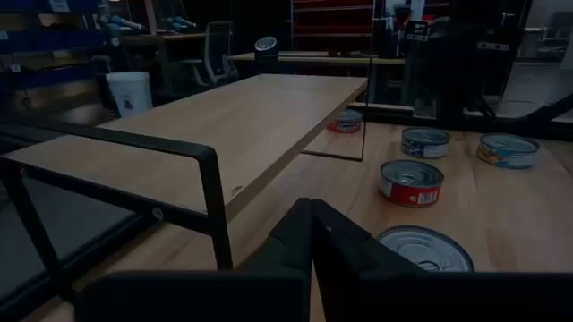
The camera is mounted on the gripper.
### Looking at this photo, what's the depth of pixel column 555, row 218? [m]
That's 0.352 m.

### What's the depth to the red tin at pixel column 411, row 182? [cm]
Maybe 38.9 cm.

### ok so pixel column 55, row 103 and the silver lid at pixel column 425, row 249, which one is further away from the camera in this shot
The farther one is pixel column 55, row 103.

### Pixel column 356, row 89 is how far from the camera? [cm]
40.0 cm, roughly.

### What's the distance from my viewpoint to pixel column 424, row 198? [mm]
I'd say 380 mm.

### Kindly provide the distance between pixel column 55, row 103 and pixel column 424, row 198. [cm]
roughly 438.7 cm

